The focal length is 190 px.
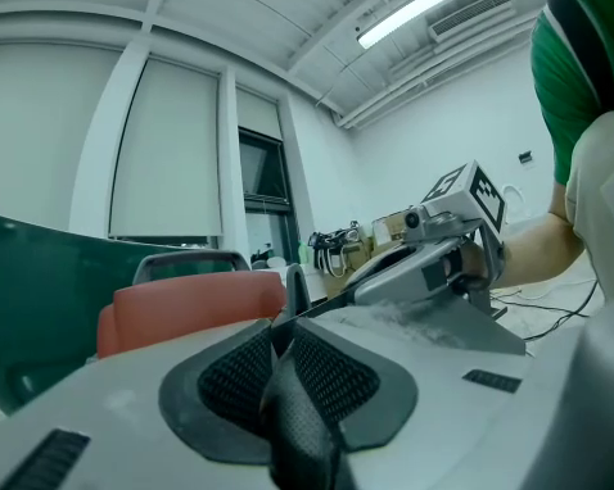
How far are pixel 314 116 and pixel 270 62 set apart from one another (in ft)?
3.09

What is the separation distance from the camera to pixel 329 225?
2078 millimetres

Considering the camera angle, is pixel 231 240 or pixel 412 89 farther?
pixel 412 89

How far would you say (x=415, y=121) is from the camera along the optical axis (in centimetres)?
233.1

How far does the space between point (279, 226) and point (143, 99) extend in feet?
5.69

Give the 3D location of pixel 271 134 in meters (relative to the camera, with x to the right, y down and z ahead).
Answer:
(-0.385, -1.275, 1.992)

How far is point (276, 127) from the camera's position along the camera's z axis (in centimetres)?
208.2

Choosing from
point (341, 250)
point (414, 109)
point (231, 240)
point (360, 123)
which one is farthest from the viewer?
point (360, 123)

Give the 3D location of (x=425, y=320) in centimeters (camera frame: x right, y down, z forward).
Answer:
(9.1, 5.8, 13.7)

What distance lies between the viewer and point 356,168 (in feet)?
9.54

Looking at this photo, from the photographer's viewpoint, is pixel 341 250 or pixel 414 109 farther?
pixel 414 109

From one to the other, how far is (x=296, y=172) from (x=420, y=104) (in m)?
2.19

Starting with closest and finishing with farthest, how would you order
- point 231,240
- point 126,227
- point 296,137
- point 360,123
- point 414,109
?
1. point 126,227
2. point 231,240
3. point 296,137
4. point 414,109
5. point 360,123

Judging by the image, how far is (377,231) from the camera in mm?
1396

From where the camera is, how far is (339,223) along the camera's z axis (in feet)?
7.29

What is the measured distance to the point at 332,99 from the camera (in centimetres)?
251.1

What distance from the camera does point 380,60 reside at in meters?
1.93

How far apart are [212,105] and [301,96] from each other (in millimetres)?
1379

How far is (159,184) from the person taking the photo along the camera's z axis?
107.7 cm

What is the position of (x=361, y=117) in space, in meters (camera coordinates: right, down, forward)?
(0.886, -1.932, 2.605)

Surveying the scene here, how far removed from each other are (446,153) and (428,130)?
421 millimetres

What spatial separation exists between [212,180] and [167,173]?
357 millimetres

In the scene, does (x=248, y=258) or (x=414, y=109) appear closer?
(x=248, y=258)
